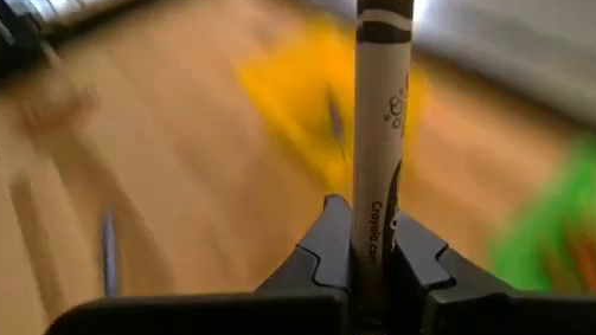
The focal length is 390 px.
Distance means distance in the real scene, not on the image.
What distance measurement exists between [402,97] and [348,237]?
0.03 m

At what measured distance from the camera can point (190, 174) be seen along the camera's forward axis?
1.206ft

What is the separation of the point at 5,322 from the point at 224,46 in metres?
0.35

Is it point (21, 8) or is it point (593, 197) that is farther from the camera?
point (21, 8)

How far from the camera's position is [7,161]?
0.43 metres

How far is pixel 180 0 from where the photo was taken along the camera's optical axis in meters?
0.61

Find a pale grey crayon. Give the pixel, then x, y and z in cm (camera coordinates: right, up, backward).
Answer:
(378, 90), at (1.3, 1.3, -6.1)

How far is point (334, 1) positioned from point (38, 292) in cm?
44.0

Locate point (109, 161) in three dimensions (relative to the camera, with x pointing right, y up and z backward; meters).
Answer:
(-0.187, 0.006, -0.400)

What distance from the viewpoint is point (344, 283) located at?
6.1 cm

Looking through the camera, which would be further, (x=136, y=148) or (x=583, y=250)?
(x=136, y=148)

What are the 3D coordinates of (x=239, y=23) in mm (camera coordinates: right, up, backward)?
(-79, 200, -528)

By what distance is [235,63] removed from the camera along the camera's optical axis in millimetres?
468

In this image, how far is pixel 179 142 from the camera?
0.40m

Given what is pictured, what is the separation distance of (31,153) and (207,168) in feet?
0.69

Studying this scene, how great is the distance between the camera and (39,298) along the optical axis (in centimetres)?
31.6

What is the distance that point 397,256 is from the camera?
2.85 inches

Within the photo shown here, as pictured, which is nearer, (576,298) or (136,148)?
(576,298)
